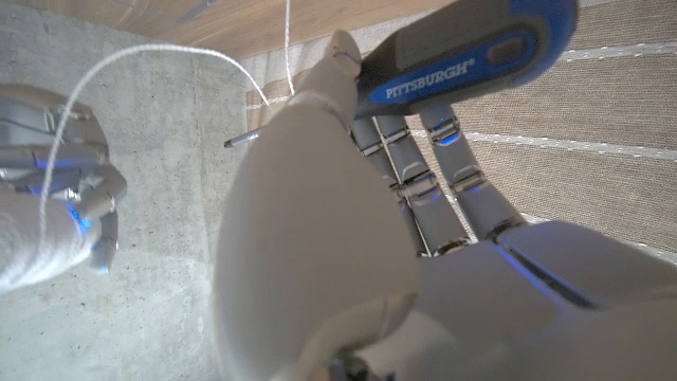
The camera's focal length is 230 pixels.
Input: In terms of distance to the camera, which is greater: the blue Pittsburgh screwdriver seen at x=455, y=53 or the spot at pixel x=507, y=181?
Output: the spot at pixel x=507, y=181
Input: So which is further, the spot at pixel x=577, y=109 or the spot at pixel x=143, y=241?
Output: the spot at pixel x=143, y=241
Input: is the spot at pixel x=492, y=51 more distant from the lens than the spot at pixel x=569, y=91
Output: no
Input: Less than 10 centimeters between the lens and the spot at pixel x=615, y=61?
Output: no
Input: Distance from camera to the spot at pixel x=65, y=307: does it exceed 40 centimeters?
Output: yes
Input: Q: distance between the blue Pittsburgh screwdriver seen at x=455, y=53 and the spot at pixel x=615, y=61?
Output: ~37.8 centimeters
